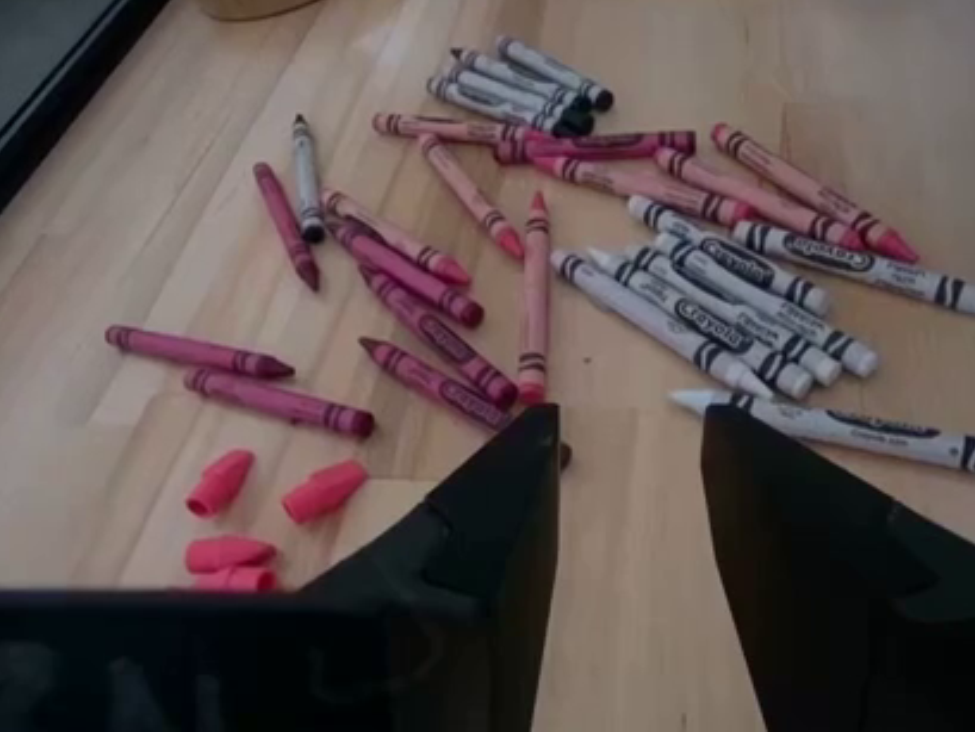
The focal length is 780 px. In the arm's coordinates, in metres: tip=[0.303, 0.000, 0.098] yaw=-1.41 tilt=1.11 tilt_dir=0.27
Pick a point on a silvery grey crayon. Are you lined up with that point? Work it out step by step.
Silvery grey crayon: pixel (969, 454)
Going straight down, the gripper lands at: (706, 680)
Error right in the image ≈ 0.074 m
Error up in the image ≈ 0.047 m
Image right, in the arm's axes = (cos(yaw), sin(yaw)) = (cos(-1.41), sin(-1.41)) = (0.160, -0.987)
Image up, in the arm's axes = (-sin(yaw), cos(yaw)) = (0.987, 0.160)
Move = error right × image right + error up × image up = 0.074 × (0.160, -0.987) + 0.047 × (0.987, 0.160) = (0.058, -0.066) m
New position = tip + move = (0.303, 0.000) + (0.058, -0.066) = (0.361, -0.066) m
Length of the move = √(0.058² + (-0.066)²) = 0.088 m
Lined up (within 0.02 m)? 0.088 ≥ 0.02, so no
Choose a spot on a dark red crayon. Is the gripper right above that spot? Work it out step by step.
Dark red crayon: pixel (301, 408)
Going straight down, the gripper lands at: (706, 680)
Error right in the image ≈ -0.121 m
Error up in the image ≈ 0.090 m
Image right, in the arm's axes = (cos(yaw), sin(yaw)) = (cos(-1.41), sin(-1.41)) = (0.160, -0.987)
Image up, in the arm's axes = (-sin(yaw), cos(yaw)) = (0.987, 0.160)
Move = error right × image right + error up × image up = -0.121 × (0.160, -0.987) + 0.090 × (0.987, 0.160) = (0.069, 0.134) m
New position = tip + move = (0.303, 0.000) + (0.069, 0.134) = (0.372, 0.134) m
Length of the move = √(0.069² + 0.134²) = 0.151 m
Lined up (within 0.02 m)? 0.151 ≥ 0.02, so no
